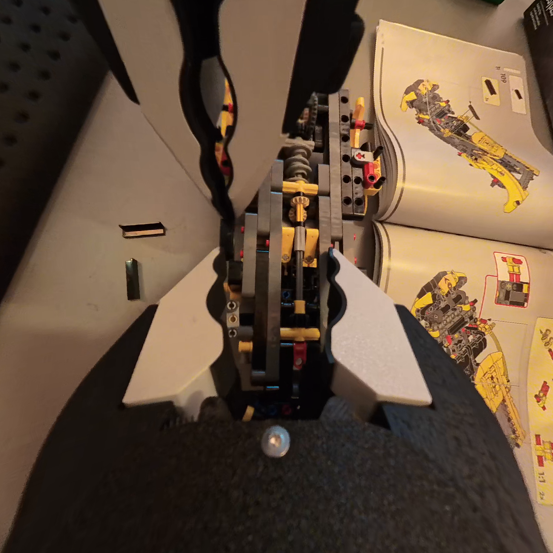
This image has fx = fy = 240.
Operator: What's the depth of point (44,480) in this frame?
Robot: 4.8 centimetres
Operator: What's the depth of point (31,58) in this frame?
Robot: 20.3 centimetres
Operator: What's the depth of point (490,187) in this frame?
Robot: 20.2 centimetres
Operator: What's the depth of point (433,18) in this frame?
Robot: 29.7 centimetres
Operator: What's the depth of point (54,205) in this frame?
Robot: 20.1 centimetres
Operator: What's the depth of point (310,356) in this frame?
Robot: 14.3 centimetres
